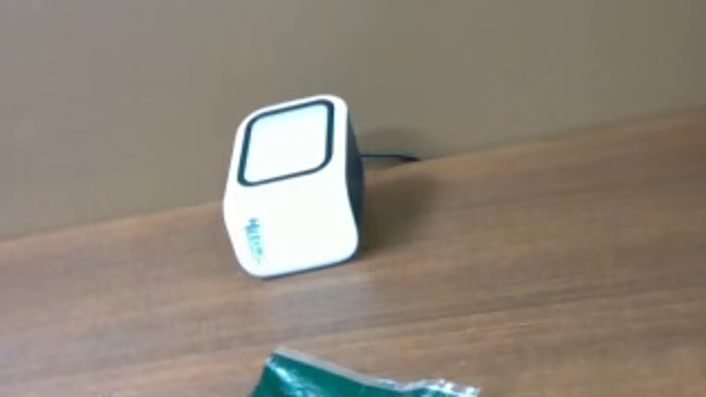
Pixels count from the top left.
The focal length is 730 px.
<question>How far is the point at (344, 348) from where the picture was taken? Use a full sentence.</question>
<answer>The point at (344, 348) sits 0.434 meters from the camera.</answer>
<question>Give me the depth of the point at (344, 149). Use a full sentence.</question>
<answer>The distance from the camera to the point at (344, 149) is 0.525 meters.</answer>
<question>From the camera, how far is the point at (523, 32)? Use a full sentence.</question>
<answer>From the lens, the point at (523, 32) is about 0.569 meters away.</answer>
